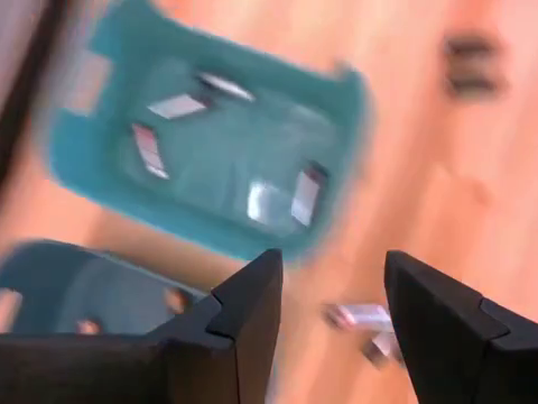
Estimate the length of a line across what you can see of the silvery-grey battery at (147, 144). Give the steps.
Actual span ≈ 4.4 cm
Opposite edges: (141, 125), (157, 175)
Apparent span = √((157 - 141)² + (175 - 125)²) = 52 px
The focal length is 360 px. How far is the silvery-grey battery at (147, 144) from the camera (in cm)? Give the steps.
Distance from the camera = focal length · actual span / apparent span = 360 · 4.4 / 52 = 30.5 cm
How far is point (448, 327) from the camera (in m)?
0.069
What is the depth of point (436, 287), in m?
0.078
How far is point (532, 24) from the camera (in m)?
0.301
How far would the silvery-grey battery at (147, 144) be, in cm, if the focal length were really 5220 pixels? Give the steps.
Distance from the camera = focal length · actual span / apparent span = 5220 · 4.4 / 52 = 441.7 cm
